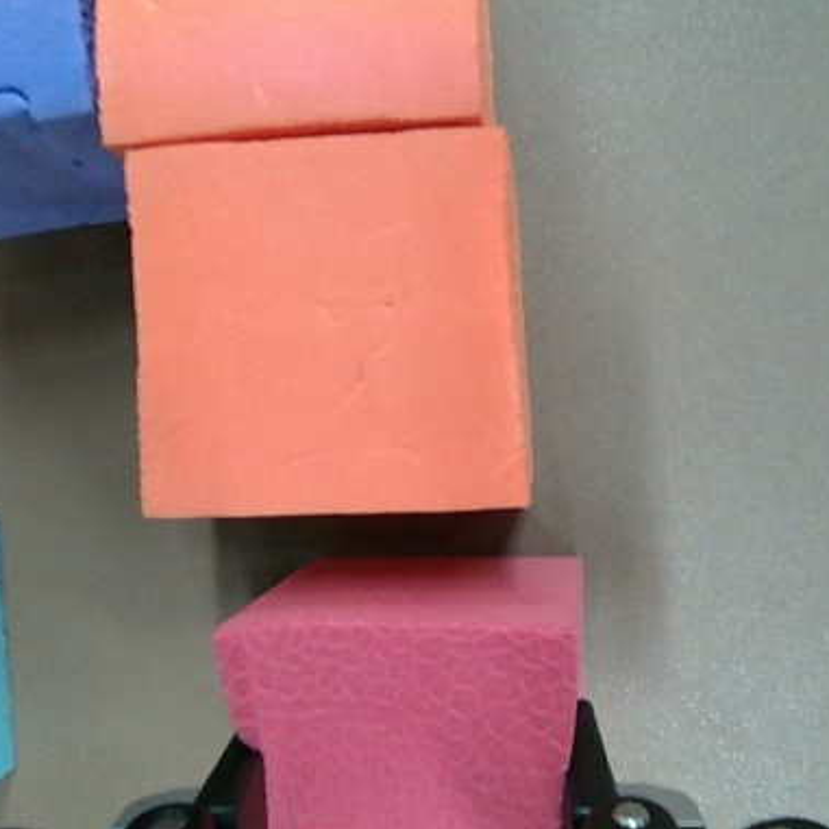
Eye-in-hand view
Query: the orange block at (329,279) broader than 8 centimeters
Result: No
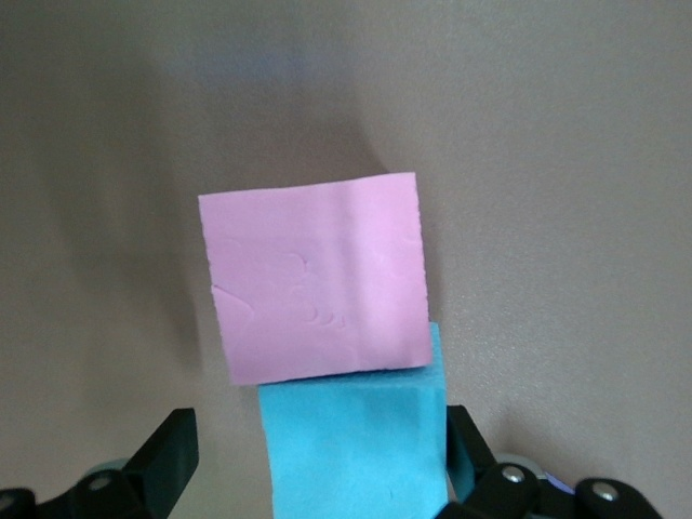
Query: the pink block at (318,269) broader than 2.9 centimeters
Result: Yes
